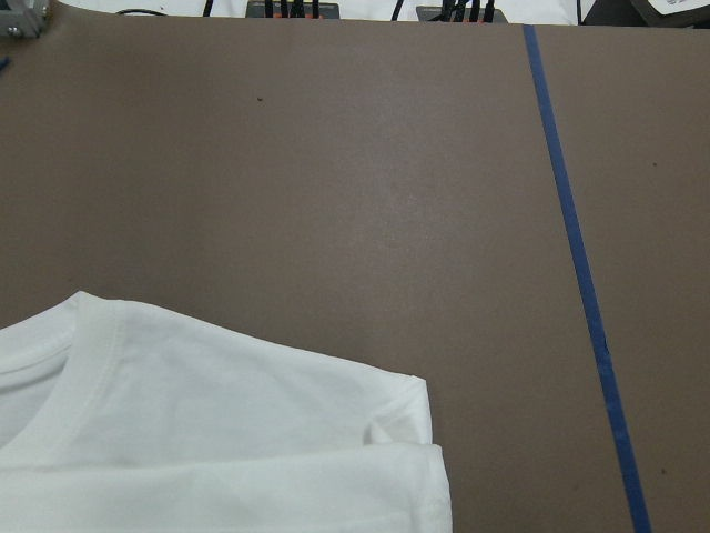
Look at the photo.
Question: Is the distance from the camera to pixel <345, 33> smaller than the distance from the camera to pixel <458, 287>? Write 1 for yes and 0 for no.
Answer: 0

